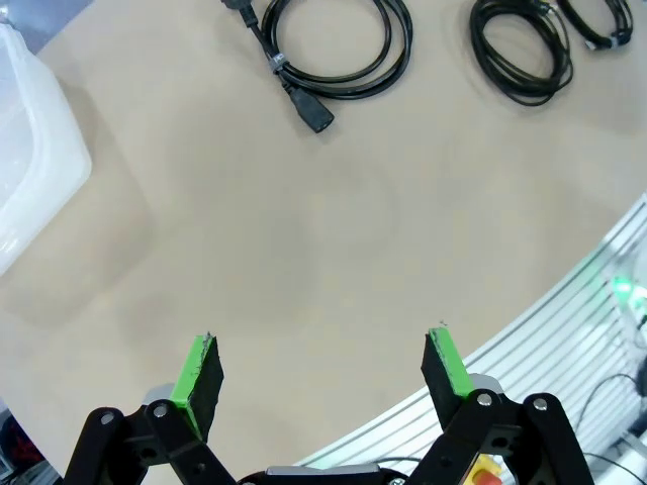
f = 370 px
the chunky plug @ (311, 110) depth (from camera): 321 mm.
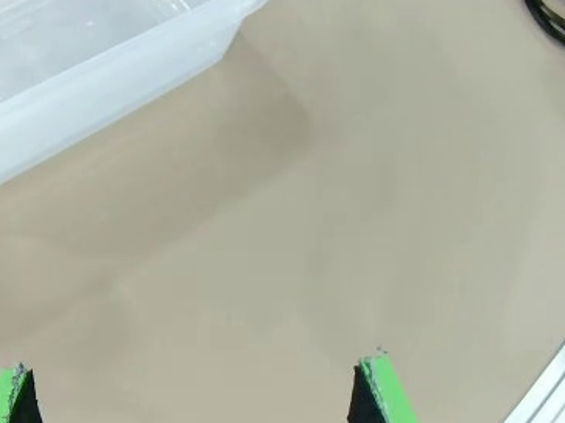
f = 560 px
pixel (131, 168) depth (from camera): 416 mm.
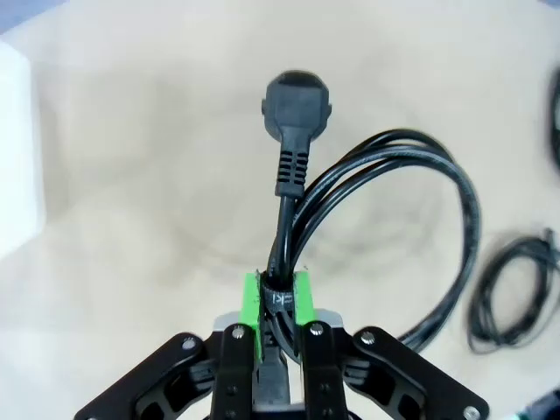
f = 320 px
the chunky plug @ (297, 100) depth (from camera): 135 mm.
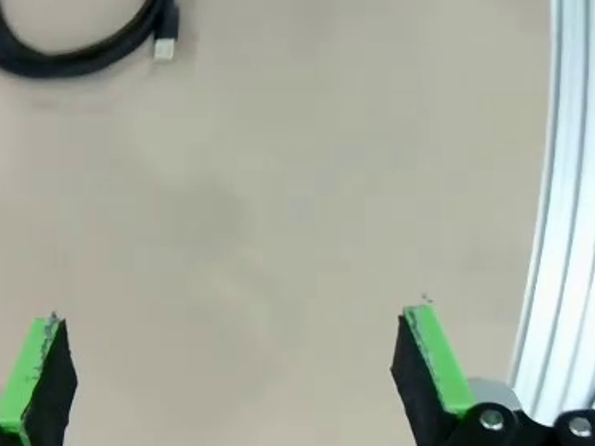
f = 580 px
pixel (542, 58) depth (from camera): 335 mm.
